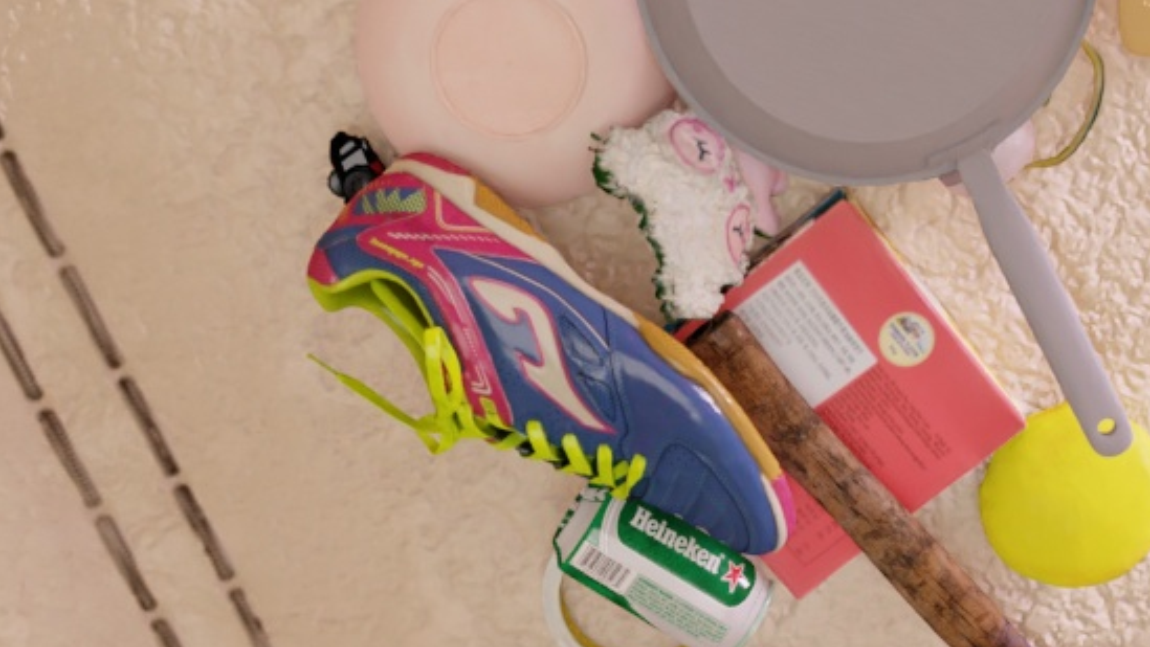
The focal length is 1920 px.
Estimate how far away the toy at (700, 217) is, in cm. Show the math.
Edge pixels: (616, 128), (709, 318)
Real span across the view ≈ 9.5 cm
Span in pixels = √((709 - 616)² + (318 - 128)²) = 212 px
Depth = focal length · real span / span in pixels = 1920 · 9.5 / 212 = 86.0 cm
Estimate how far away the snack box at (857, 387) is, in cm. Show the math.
Edge pixels: (768, 243), (956, 484)
Real span across the view ≈ 14.6 cm
Span in pixels = √((956 - 768)² + (484 - 243)²) = 306 px
Depth = focal length · real span / span in pixels = 1920 · 14.6 / 306 = 91.6 cm
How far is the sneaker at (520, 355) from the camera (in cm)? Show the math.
Edge pixels: (345, 196), (780, 545)
Real span across the view ≈ 24.6 cm
Span in pixels = √((780 - 345)² + (545 - 196)²) = 558 px
Depth = focal length · real span / span in pixels = 1920 · 24.6 / 558 = 84.6 cm
